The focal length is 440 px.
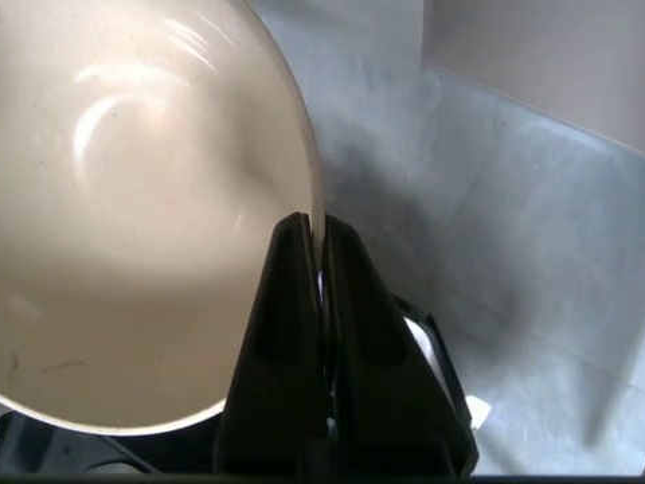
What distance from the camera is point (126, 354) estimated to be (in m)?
0.161

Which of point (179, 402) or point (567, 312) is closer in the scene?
point (179, 402)

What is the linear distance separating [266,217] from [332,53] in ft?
1.894

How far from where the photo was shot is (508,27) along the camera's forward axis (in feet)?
1.609

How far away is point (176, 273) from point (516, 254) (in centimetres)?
57.2

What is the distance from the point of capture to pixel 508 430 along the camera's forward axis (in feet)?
2.199

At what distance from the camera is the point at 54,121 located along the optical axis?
16.9 centimetres

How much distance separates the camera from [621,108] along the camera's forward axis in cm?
47.8

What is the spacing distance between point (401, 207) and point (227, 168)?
0.529 m

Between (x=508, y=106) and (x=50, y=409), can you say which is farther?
(x=508, y=106)

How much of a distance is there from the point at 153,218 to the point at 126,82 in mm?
55

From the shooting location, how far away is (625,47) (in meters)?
0.470

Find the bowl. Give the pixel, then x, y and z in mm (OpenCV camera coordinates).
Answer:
(83,230), at (-103, -5, 178)

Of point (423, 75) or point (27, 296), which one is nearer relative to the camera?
point (27, 296)

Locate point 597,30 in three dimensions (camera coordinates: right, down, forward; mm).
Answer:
(282, -219, 473)

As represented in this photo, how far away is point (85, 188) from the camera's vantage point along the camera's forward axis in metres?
0.178

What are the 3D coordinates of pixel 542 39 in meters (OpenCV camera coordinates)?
(0.234, -0.217, 0.485)

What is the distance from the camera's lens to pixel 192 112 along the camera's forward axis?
161 millimetres
